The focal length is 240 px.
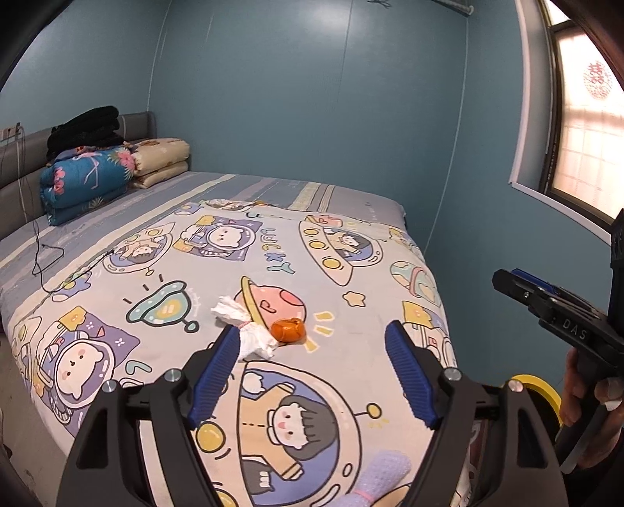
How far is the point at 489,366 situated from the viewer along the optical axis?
0.637 meters

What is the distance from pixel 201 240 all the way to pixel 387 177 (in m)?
1.346

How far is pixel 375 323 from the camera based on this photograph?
454 mm

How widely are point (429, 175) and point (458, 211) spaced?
1.296 ft

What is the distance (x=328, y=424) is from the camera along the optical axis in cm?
27.7

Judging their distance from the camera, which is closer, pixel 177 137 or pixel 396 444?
pixel 396 444

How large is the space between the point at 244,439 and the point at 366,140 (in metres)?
1.701

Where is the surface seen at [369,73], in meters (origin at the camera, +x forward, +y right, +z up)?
(1.215, 0.386, 1.307)

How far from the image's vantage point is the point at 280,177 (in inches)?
68.41

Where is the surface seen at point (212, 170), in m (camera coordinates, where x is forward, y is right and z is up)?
(1.811, -0.852, 0.807)

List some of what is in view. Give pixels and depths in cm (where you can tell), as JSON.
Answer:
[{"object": "crumpled white tissue", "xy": [250, 332], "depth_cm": 40.0}, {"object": "black cable", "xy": [38, 249]}, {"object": "cartoon-print blanket", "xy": [351, 281], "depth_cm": 57.3}, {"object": "orange peel", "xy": [288, 330], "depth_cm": 40.8}, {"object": "headboard", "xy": [23, 187]}, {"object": "yellow tape roll", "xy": [542, 390]}]

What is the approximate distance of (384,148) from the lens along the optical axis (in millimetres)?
1467

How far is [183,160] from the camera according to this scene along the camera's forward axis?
169.5 centimetres

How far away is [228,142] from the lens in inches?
65.58

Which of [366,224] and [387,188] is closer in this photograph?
[366,224]

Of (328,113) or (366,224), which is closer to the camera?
(366,224)

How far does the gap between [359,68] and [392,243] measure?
134.3cm

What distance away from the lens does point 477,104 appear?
3.060 feet
